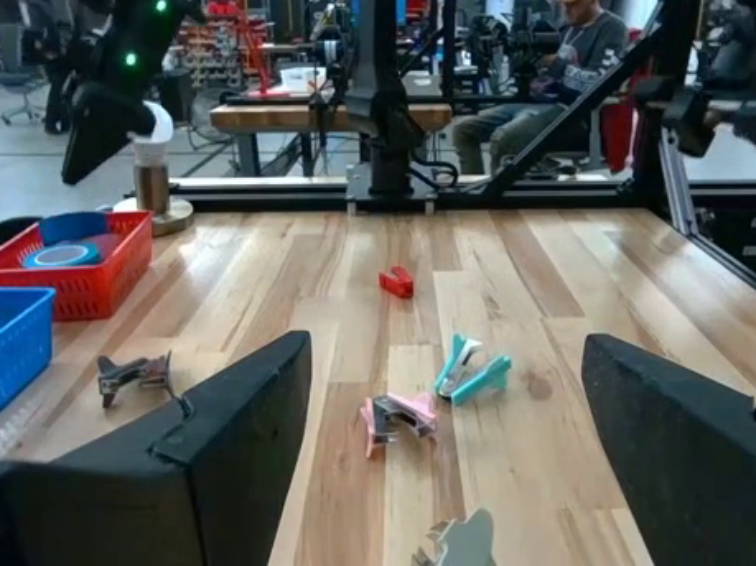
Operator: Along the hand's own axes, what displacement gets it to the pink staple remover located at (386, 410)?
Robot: 2.1 cm to the left; 14.5 cm down; 20.0 cm forward
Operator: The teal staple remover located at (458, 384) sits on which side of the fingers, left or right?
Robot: Right
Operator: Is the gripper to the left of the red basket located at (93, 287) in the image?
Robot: No
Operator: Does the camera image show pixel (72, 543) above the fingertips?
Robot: No
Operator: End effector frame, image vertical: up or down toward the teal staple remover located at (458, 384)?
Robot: Down
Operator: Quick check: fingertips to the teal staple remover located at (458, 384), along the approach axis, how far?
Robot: Approximately 23.6 cm
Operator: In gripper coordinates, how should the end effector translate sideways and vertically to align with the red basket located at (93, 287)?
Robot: 28.1 cm to the left; 11.2 cm down
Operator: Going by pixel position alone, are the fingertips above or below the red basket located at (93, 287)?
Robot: Below
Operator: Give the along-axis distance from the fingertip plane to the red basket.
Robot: Approximately 33.3 cm
